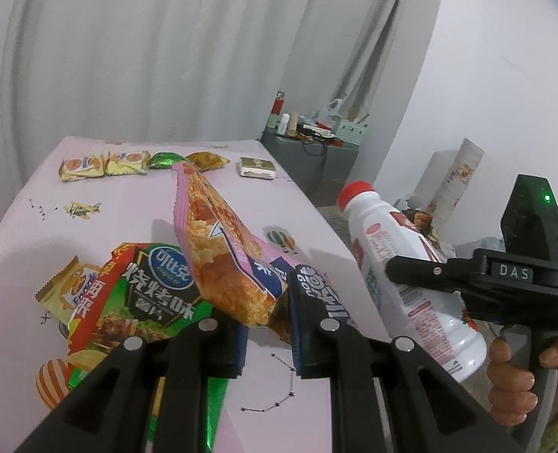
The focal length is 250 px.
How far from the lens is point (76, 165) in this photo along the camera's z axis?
33.5 cm

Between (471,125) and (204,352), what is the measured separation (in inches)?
75.37

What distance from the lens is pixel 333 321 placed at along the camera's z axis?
3.20 inches

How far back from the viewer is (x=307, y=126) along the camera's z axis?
1.22 meters

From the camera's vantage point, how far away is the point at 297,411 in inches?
6.94

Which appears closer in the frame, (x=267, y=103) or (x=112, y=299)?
(x=112, y=299)

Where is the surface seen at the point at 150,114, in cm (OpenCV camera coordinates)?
(-54.1, -47.2, 85.6)

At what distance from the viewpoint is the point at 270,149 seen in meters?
1.10

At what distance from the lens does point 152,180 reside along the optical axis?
39.8cm

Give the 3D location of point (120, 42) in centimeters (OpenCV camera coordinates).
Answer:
(-60.1, -70.4, 58.4)

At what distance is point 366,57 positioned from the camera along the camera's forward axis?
46.22 inches

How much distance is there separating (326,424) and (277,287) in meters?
0.18

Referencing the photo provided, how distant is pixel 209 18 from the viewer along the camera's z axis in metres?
0.68

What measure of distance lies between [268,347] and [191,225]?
19.0cm

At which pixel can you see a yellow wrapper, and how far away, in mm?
(65, 288), 179 mm

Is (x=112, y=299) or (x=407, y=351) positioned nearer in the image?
(x=407, y=351)

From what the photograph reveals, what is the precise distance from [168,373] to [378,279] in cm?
14.6

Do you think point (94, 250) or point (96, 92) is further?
point (96, 92)
